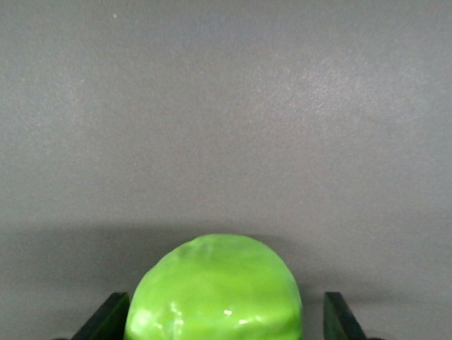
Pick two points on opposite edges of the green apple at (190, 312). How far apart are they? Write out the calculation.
True size ≈ 6.2 cm
Endpoints: (129, 312), (300, 312)
Apparent size = 300 − 129 = 171 px
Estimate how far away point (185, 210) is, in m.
0.171
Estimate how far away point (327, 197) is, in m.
0.172
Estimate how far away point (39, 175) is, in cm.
17.0
